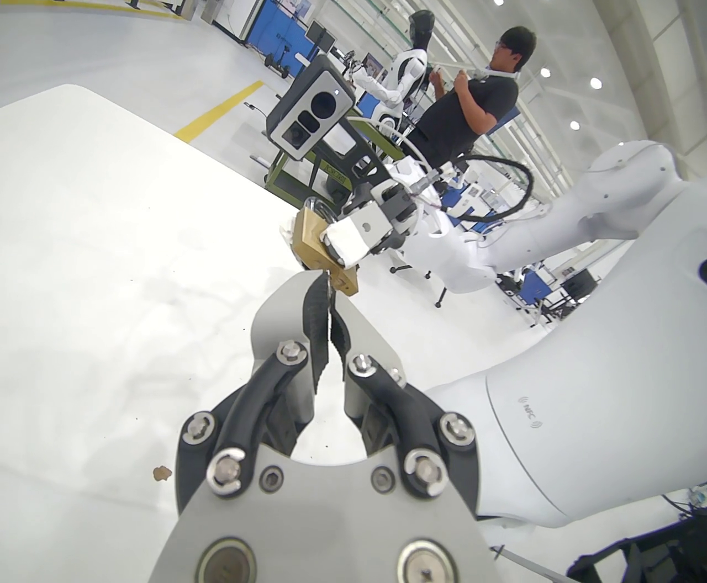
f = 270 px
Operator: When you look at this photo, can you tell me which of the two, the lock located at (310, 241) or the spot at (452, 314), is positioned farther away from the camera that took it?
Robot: Looks like the spot at (452, 314).
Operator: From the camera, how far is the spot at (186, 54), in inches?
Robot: I'd say 108 in.
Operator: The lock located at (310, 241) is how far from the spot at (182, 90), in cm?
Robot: It comes to 294 cm.
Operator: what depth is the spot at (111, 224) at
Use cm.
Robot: It's 32 cm away.
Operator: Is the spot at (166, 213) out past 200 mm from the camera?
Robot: yes
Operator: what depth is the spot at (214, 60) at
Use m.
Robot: I'd say 3.19 m.
